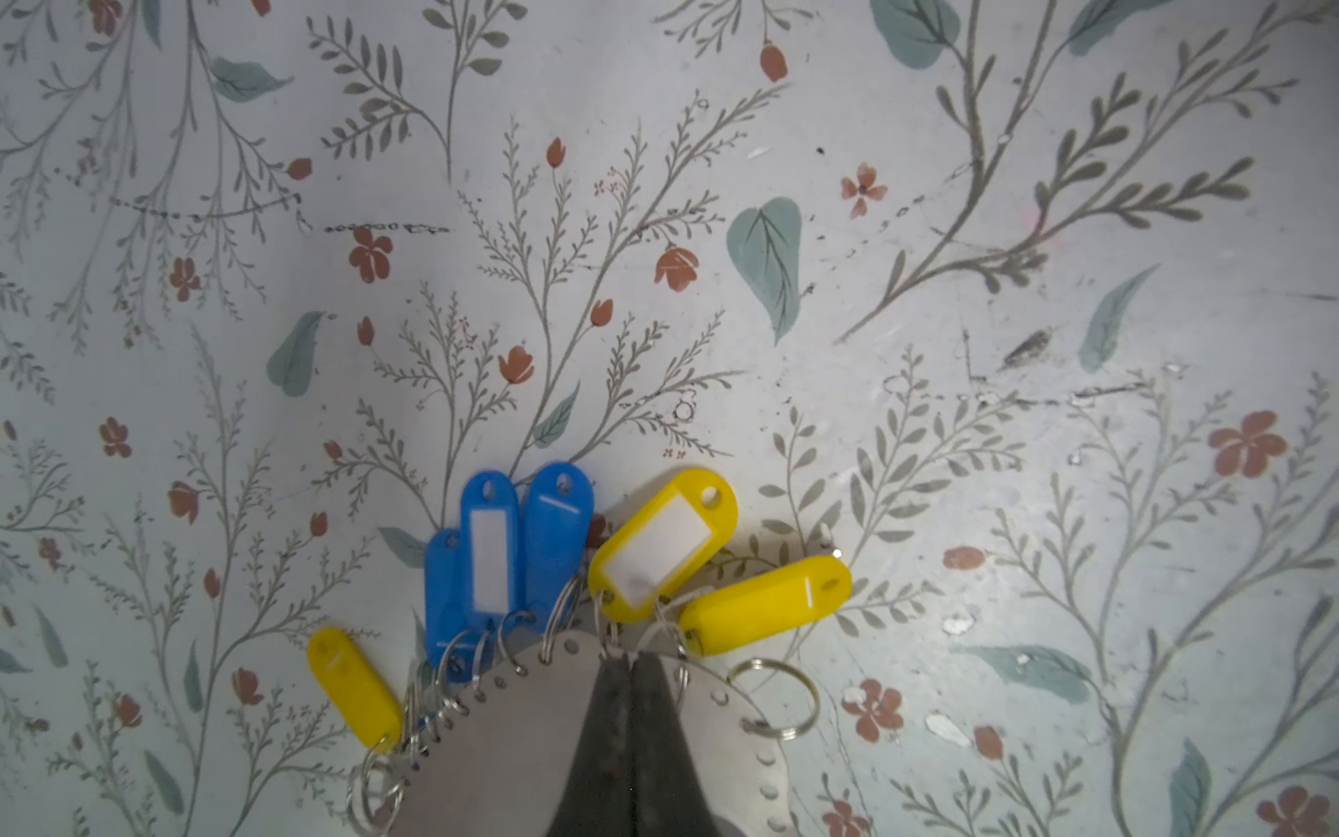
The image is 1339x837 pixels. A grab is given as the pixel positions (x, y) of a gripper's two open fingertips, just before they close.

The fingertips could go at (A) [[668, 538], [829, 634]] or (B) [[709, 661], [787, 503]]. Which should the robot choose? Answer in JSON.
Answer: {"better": "B", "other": "finger_hits_object"}

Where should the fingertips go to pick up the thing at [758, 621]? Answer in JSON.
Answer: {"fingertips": [[709, 680], [726, 421]]}

